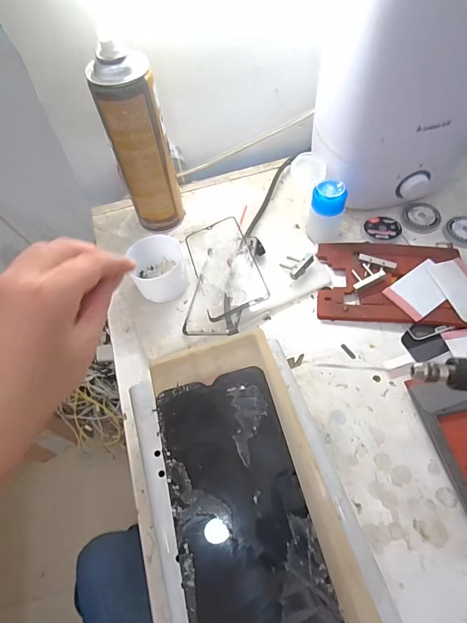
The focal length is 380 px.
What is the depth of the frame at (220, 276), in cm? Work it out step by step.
Edge pixels: (229, 217), (229, 336)
Actual span ≈ 14.6 cm
Span in the image = 336 - 217 = 119 px
Distance from the camera = focal length * actual span / span in the image = 380 * 14.6 / 119 = 46.6 cm
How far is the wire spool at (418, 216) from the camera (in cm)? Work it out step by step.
Edge pixels: (401, 217), (441, 217)
Actual span ≈ 5.3 cm
Span in the image = 441 - 401 = 40 px
Distance from the camera = focal length * actual span / span in the image = 380 * 5.3 / 40 = 50.4 cm
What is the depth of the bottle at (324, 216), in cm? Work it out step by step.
Edge pixels: (332, 180), (321, 243)
Actual span ≈ 8.0 cm
Span in the image = sqrt((332 - 321)^2 + (243 - 180)^2) = 64 px
Distance from the camera = focal length * actual span / span in the image = 380 * 8.0 / 64 = 47.5 cm
